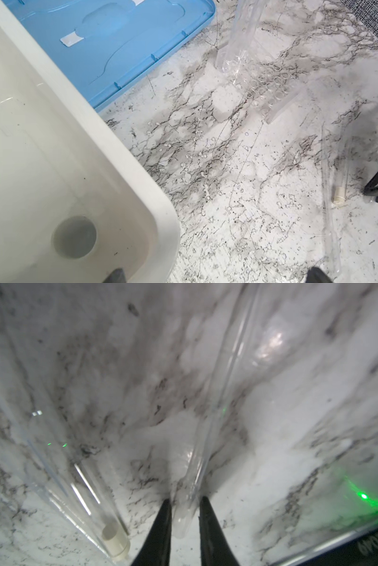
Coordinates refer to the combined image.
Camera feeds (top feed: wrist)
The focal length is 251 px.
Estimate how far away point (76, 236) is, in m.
0.288
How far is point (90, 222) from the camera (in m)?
0.296
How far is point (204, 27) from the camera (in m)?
0.452
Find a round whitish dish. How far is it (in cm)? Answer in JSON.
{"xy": [75, 237], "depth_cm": 28.7}
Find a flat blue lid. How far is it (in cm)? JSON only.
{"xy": [109, 18], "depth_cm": 42.1}
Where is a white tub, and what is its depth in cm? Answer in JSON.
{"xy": [117, 158], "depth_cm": 15.9}
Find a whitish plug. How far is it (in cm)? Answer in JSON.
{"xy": [339, 198], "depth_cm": 35.7}
